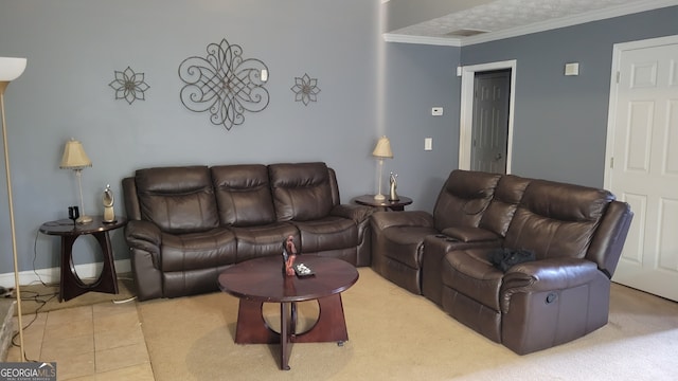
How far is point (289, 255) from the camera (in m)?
3.02
